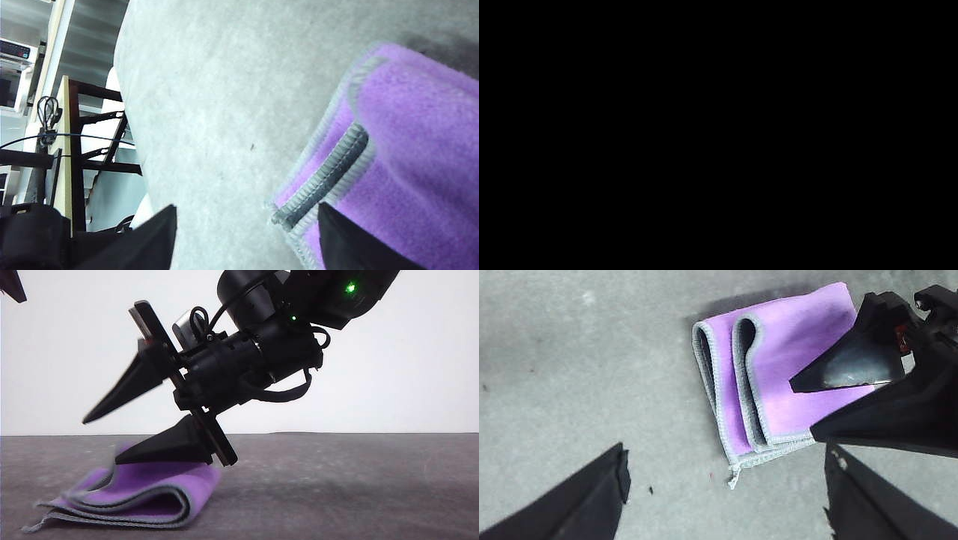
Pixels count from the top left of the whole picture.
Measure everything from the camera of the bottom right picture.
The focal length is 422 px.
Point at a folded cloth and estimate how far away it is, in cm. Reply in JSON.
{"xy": [783, 350], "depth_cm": 32.4}
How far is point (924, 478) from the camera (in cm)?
37.3
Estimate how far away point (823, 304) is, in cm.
32.9
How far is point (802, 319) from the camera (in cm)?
31.8
